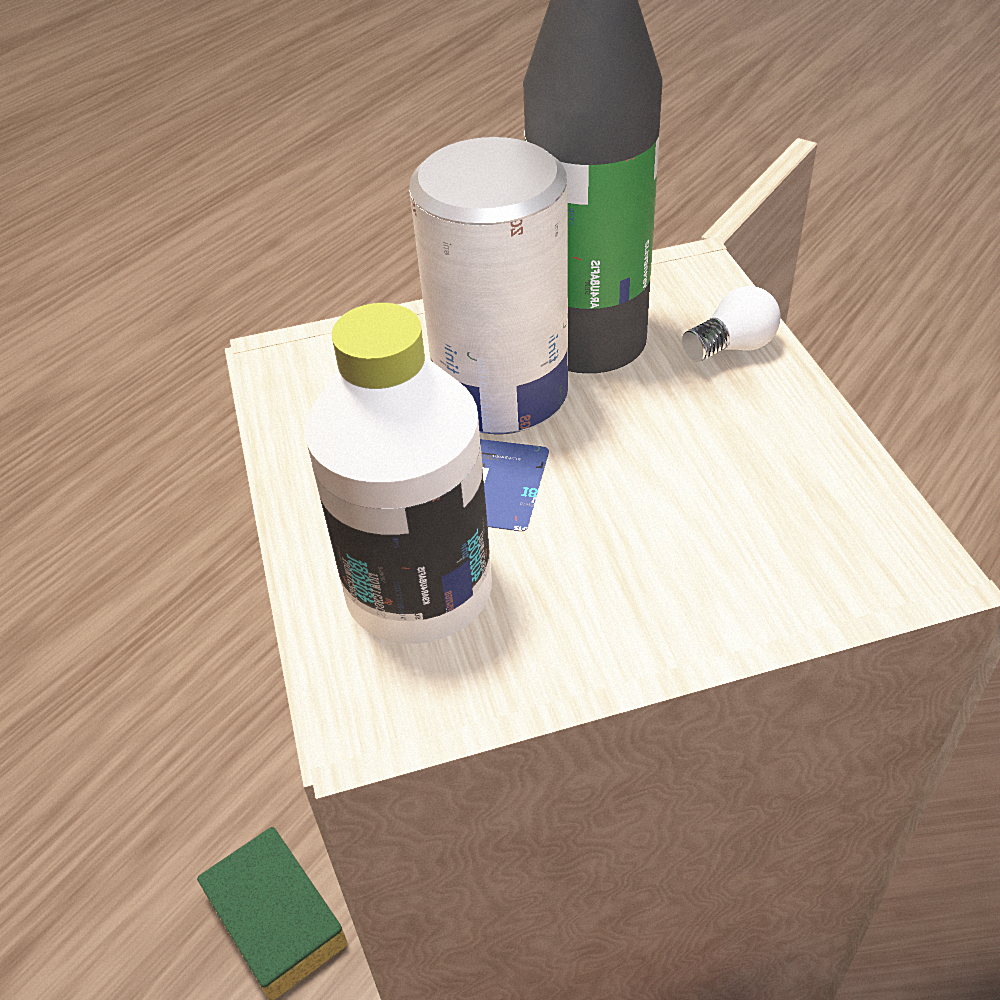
> If I'm looking through this camera, how far away is the can located at (496, 275)?
44.6 cm
> Depth reading at the bottle located at (400, 481)?
36.7 cm
> how far away is the bulb located at (735, 324) from the camera in this shot
52.7 cm
> The point at (875, 142) or the sponge located at (272, 912), farther from camera?
the point at (875, 142)
> Which of these is closer to the viewer: the point at (343, 440) or the point at (104, 843)?
the point at (343, 440)
